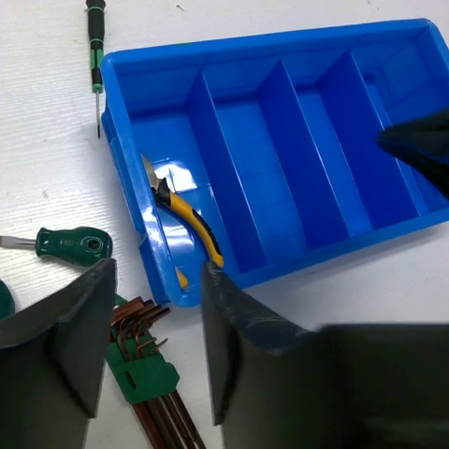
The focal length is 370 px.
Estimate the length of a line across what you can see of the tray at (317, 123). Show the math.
True span ≈ 19.8 cm
Opposite edges: (264, 35), (329, 259)
Span in pixels = √((329 − 264)² + (259 − 35)²) = 233 px
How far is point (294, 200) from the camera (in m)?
0.378
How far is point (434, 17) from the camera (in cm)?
49.3
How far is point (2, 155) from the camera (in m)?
0.326
